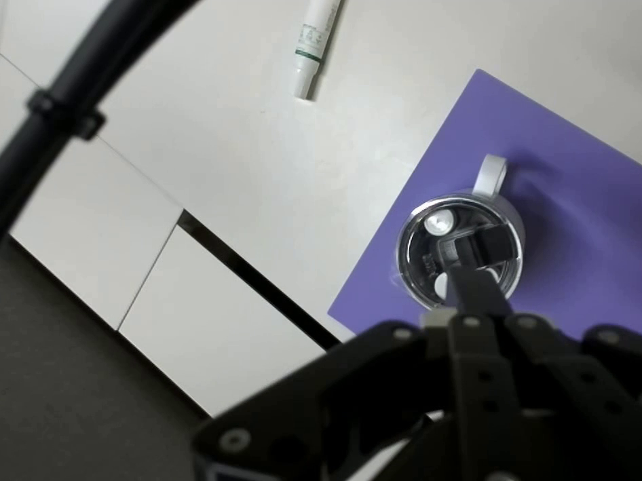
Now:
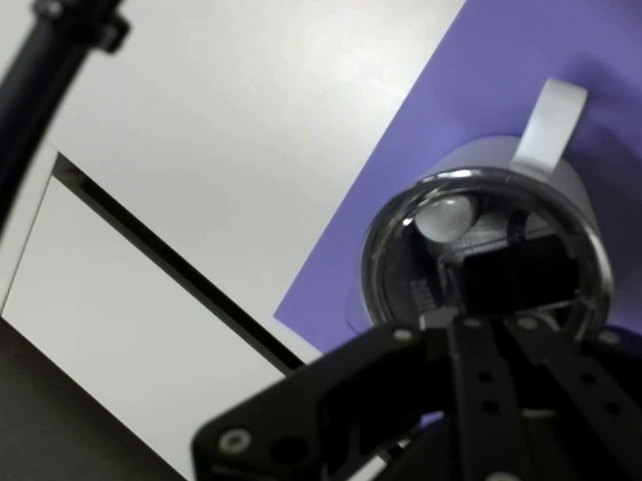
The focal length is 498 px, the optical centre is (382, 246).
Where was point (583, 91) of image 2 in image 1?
[504, 159]
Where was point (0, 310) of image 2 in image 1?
[118, 326]
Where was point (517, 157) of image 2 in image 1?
[474, 190]
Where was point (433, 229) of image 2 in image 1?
[433, 228]
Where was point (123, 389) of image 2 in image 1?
[208, 382]
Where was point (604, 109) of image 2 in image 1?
[529, 172]
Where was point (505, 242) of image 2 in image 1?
[472, 231]
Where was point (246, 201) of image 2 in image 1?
[312, 235]
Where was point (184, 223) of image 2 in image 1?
[268, 253]
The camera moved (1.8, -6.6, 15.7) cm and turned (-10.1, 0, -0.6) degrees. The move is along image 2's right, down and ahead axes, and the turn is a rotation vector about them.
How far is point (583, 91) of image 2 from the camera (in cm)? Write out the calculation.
In image 1: (504, 159)
Lens distortion: small
Without the rotation = (504, 159) rotated by (10.1, 0, 0.6) degrees = (511, 66)
Disparity in x = 511 − 583 = -72 px
Pixels from centre = 511 − 382 = 129 px
Depth = (focal length × move right − pixels from centre × move ahead) / disparity = (498 × 1.8 − 129 × 15.7) / (-72) = (896.4 − 2025.3) / (-72) = -1128.9 / (-72) = 15.7 cm
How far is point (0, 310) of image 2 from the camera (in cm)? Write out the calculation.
In image 1: (118, 326)
Lens distortion: small
Without the rotation = (118, 326) rotated by (10.1, 0, 0.6) degrees = (121, 235)
Disparity in x = 121 − 0 = 121 px
Pixels from centre = 121 − 382 = -261 px
Depth = (focal length × move right − pixels from centre × move ahead) / disparity = (498 × 1.8 − (-261) × 15.7) / 121 = (896.4 − (-4097.7)) / 121 = 4994.1 / 121 = 41.3 cm
